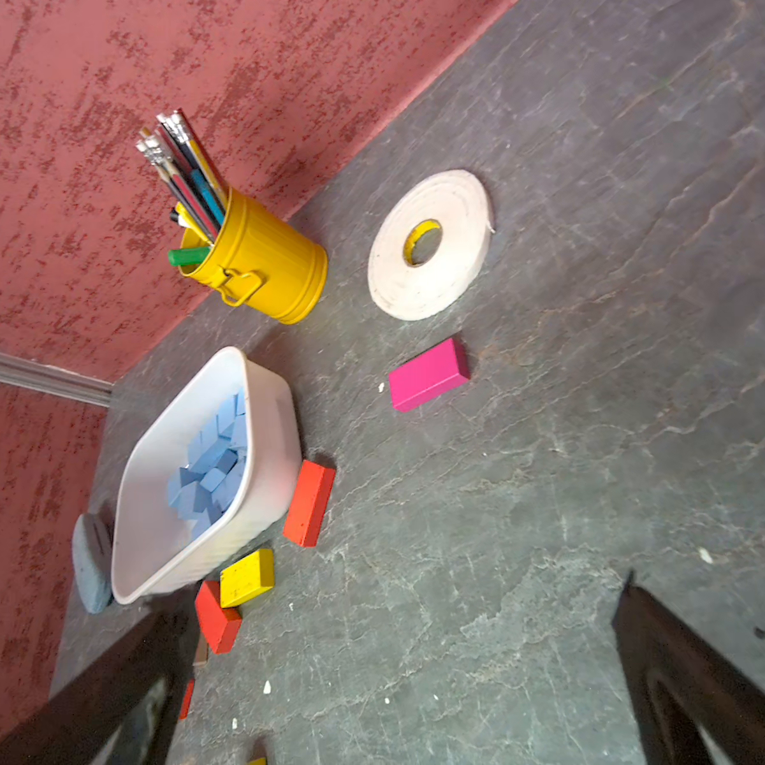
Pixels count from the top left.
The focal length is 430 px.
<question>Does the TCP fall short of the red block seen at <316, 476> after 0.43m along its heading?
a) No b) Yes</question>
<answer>a)</answer>
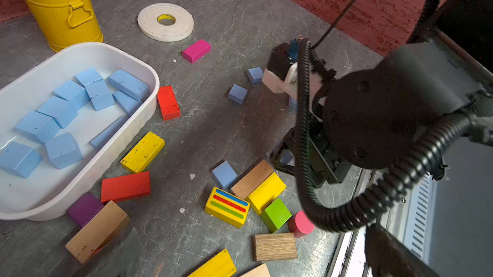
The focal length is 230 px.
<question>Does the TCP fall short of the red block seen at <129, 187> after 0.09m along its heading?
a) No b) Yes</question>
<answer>b)</answer>
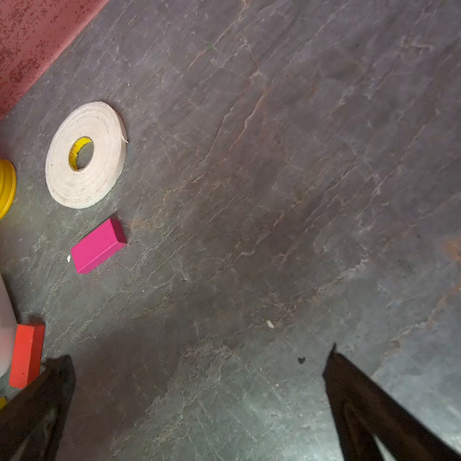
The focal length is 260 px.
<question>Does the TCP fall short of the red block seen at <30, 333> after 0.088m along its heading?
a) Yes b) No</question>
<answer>a)</answer>
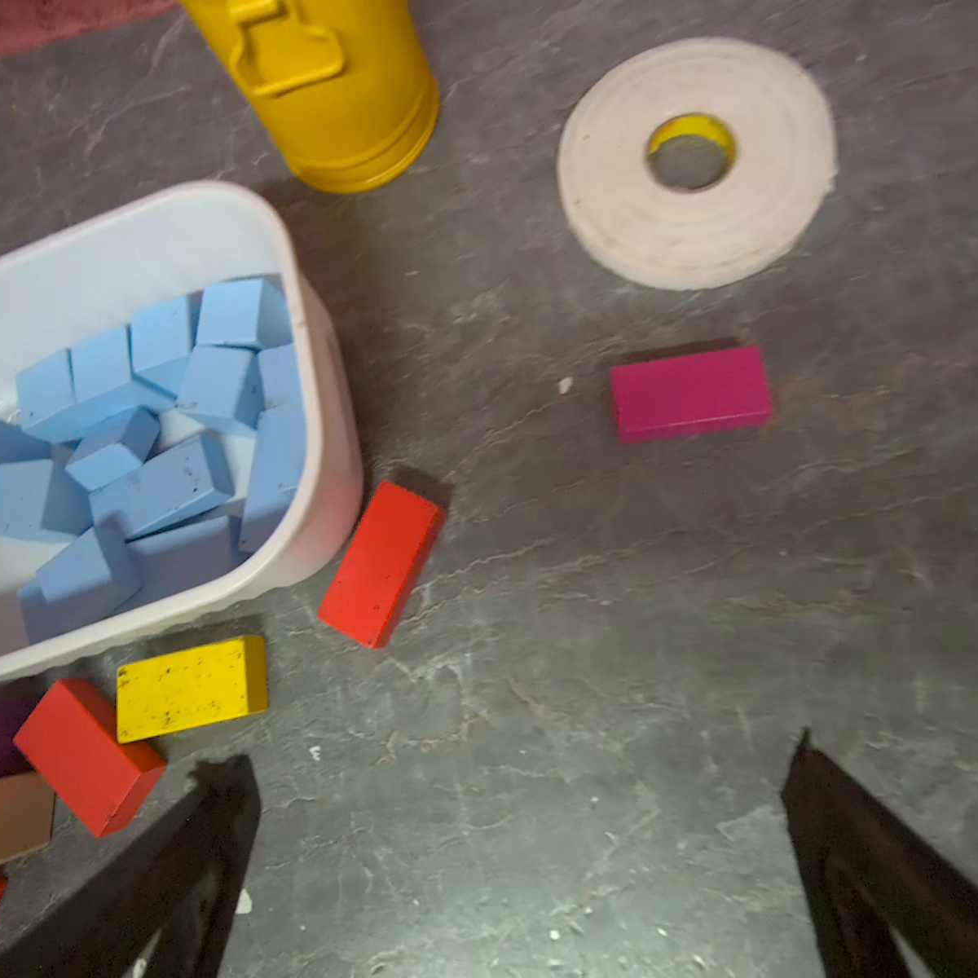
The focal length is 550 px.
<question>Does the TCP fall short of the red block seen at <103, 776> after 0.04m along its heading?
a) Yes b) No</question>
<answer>a)</answer>
